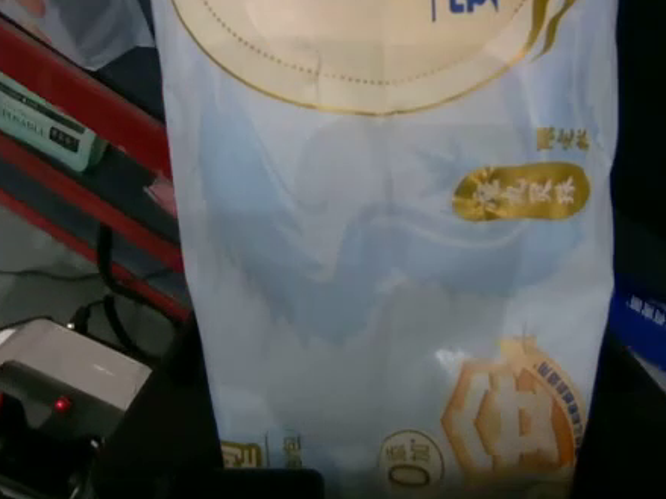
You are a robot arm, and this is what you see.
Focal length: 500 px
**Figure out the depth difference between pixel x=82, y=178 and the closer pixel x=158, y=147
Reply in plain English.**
About 37.9 centimetres.

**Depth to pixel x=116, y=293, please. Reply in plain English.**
Depth: 116.8 centimetres.

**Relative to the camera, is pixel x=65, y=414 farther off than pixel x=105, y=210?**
yes

